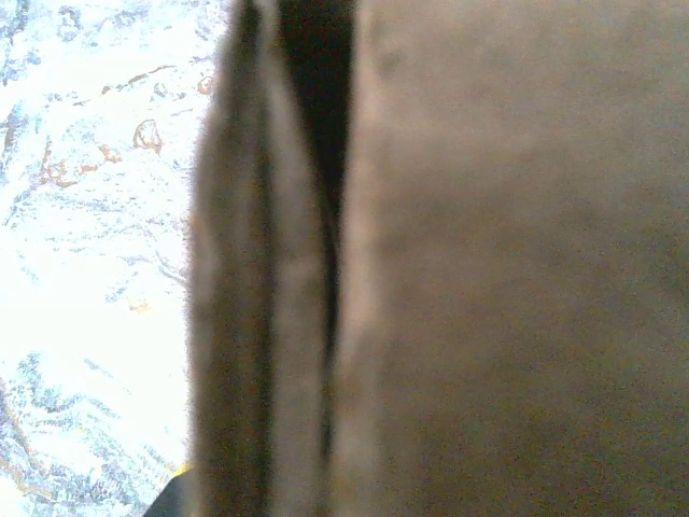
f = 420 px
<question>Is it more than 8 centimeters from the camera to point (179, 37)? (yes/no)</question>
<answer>yes</answer>
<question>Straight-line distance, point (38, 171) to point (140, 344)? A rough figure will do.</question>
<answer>approximately 9 centimeters</answer>
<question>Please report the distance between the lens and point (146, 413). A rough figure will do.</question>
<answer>approximately 17 centimeters</answer>
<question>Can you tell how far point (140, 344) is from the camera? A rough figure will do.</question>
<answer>approximately 18 centimeters</answer>
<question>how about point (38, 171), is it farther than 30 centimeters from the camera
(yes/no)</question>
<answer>no</answer>
